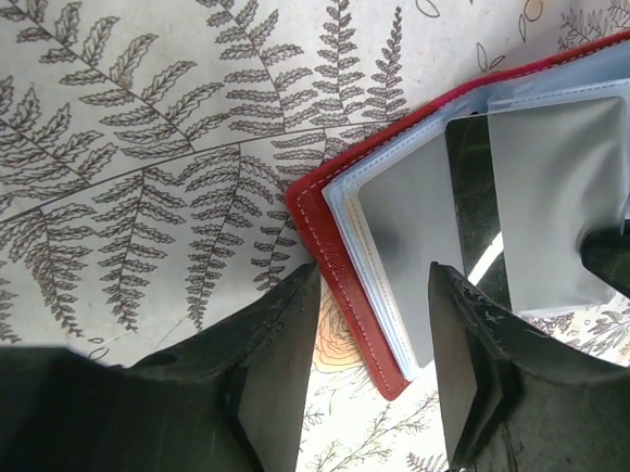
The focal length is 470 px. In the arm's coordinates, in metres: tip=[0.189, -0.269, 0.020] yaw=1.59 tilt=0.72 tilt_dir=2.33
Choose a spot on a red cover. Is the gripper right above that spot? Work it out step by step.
Red cover: pixel (388, 379)
Spot straight below the gripper: (368, 269)
Error right in the image: about 0.010 m
Error up in the image: about -0.053 m
Image right, in the arm's axes = (cos(yaw), sin(yaw)) = (cos(1.59), sin(1.59)) = (-0.019, 1.000)
Image up, in the arm's axes = (-sin(yaw), cos(yaw)) = (-1.000, -0.019)
Move = error right * image right + error up * image up = 0.010 * (-0.019, 1.000) + (-0.053) * (-1.000, -0.019) = (0.053, 0.011) m
New position = tip + move = (0.189, -0.269) + (0.053, 0.011) = (0.242, -0.258) m
Distance to move = sqrt(0.053^2 + 0.011^2) = 0.054 m
Lined up (within 0.02 m)? 0.054 >= 0.02, so no
